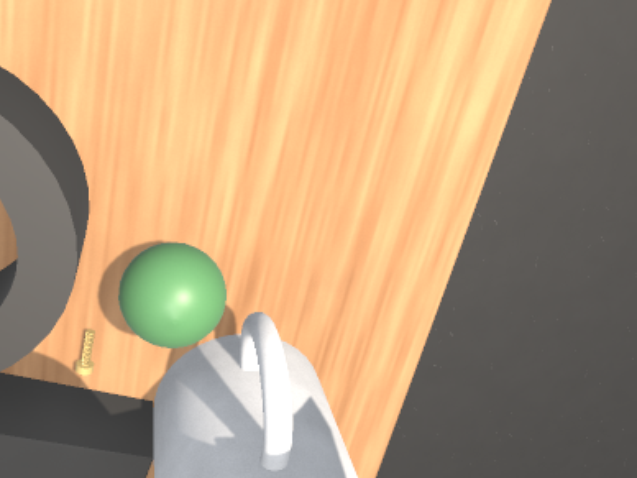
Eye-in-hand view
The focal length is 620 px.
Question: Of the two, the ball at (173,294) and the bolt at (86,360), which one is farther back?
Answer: bolt

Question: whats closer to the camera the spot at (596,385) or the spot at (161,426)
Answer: spot at (161,426)

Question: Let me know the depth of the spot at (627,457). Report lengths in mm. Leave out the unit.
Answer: 1416

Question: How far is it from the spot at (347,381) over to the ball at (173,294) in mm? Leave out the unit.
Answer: 122

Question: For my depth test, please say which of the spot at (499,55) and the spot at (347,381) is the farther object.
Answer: spot at (347,381)

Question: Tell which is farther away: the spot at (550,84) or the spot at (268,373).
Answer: spot at (550,84)

